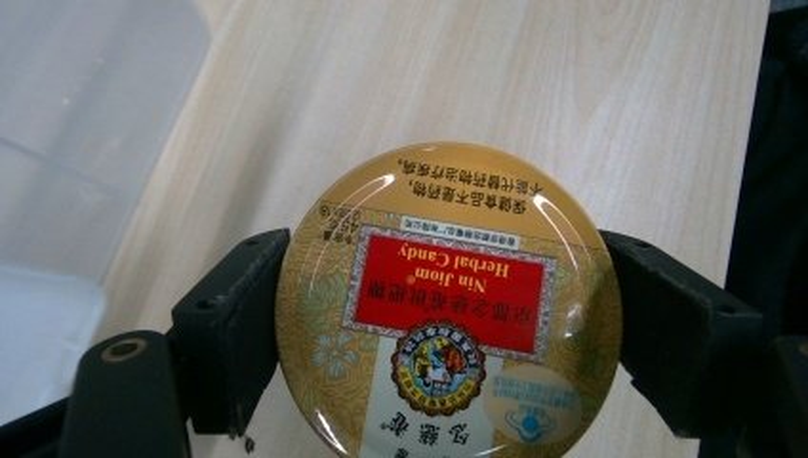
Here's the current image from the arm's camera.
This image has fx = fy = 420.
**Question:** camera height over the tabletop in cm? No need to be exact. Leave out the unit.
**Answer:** 16

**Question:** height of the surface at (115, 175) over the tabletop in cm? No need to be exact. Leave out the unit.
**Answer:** 0

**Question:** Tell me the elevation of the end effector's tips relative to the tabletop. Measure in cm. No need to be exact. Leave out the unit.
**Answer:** 5

